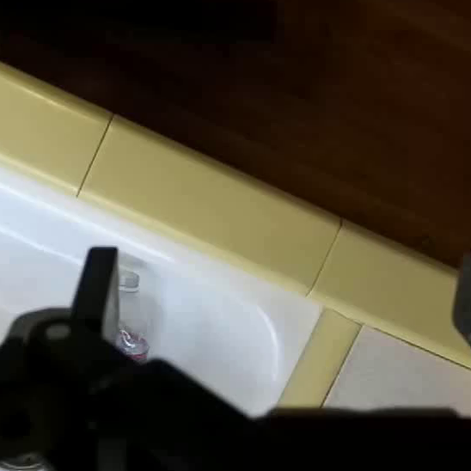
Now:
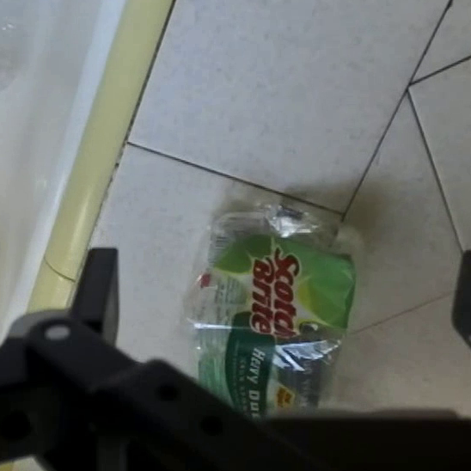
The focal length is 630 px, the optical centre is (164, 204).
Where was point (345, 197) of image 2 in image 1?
out of view
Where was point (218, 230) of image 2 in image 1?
out of view
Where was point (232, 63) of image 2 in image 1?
out of view
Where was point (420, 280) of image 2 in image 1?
out of view
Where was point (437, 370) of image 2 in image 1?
out of view
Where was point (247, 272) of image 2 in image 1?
out of view
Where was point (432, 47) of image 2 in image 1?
out of view
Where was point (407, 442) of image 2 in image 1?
on the gripper
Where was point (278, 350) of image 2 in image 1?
out of view
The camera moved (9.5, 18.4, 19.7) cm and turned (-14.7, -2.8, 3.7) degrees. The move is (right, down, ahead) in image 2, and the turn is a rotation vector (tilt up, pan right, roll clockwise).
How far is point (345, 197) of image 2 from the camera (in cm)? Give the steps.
Match in image 1: out of view, so can't triangulate
Estimated depth ≈ 29.0 cm
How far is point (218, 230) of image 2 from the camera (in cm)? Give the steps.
Match in image 1: out of view, so can't triangulate
Estimated depth ≈ 29.0 cm
